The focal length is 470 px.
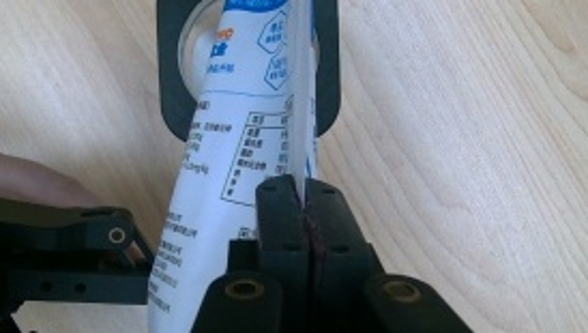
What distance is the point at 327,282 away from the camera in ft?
0.261

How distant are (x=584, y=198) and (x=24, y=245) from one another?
0.292 metres

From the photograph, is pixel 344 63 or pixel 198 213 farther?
pixel 344 63

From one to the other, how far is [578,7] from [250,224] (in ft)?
0.827

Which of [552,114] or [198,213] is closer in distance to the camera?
[198,213]

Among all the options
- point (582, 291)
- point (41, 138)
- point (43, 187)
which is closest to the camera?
point (43, 187)

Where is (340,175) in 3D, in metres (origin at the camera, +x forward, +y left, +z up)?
(0.275, -0.026, -0.005)

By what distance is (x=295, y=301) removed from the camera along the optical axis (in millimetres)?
80

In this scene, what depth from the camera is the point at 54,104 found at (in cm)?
26.4

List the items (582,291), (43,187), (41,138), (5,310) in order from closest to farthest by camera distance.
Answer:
(5,310) → (43,187) → (41,138) → (582,291)

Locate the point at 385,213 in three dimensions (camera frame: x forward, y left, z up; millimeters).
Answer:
(276, -52, -28)

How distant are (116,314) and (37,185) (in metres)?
0.124

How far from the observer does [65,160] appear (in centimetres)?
26.4

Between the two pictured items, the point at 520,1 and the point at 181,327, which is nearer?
the point at 181,327

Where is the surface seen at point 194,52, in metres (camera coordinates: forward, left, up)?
(0.190, 0.041, 0.046)

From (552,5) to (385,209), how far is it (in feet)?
0.490

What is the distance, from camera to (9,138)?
26.3 cm

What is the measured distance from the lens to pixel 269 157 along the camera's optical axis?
5.54 inches

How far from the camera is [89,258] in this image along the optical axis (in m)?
0.144

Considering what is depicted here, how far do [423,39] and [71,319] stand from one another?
26.3 centimetres

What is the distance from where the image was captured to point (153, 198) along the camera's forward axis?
0.267 meters

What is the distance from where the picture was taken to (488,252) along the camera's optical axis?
28.0 centimetres

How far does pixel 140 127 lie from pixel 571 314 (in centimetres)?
27.7
